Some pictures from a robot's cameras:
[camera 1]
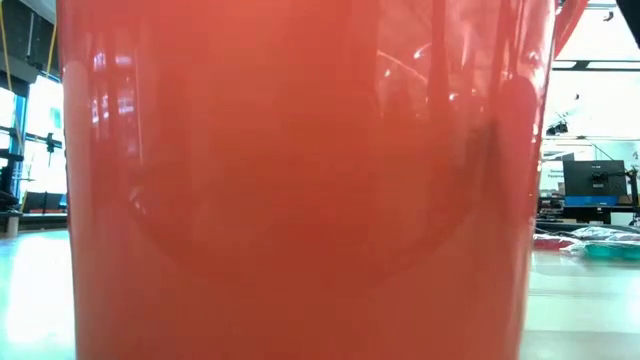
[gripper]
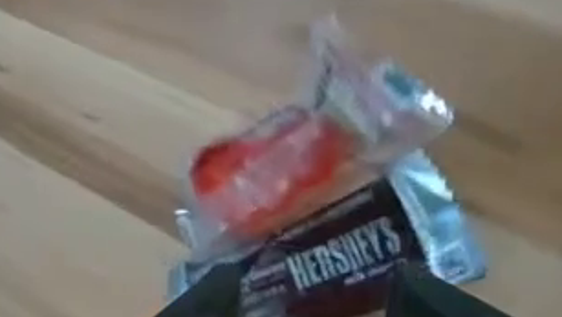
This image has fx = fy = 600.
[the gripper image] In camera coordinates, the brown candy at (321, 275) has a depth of 14.5 cm.
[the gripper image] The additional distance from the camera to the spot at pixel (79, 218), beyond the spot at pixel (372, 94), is 5.3 cm.
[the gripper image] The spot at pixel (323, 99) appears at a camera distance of 15.0 cm.
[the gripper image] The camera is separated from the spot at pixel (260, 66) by 15.7 cm.
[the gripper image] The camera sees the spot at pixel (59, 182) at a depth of 19.8 cm.
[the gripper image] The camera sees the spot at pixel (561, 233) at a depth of 12.9 cm.
